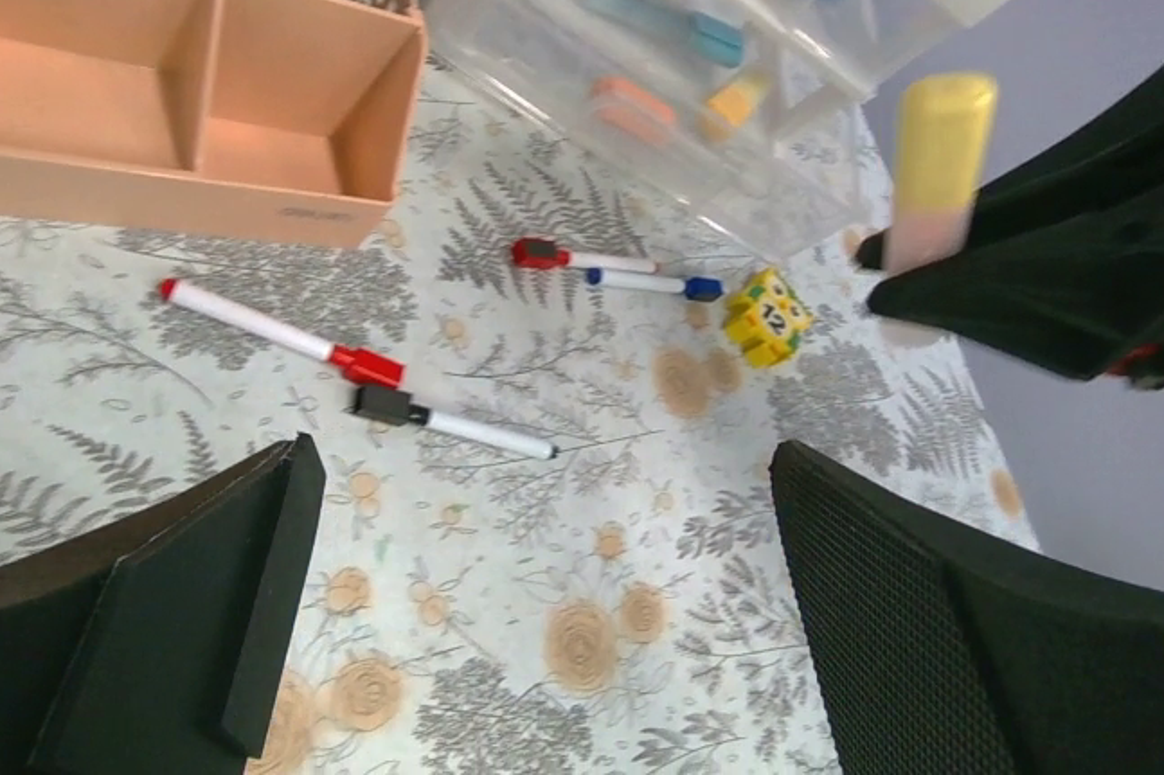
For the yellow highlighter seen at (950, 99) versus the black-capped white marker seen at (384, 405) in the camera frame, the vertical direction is up.
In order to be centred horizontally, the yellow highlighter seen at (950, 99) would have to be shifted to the left.
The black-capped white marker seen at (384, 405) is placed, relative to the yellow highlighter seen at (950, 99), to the left in this shot.
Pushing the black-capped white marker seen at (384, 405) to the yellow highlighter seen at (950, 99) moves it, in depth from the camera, closer
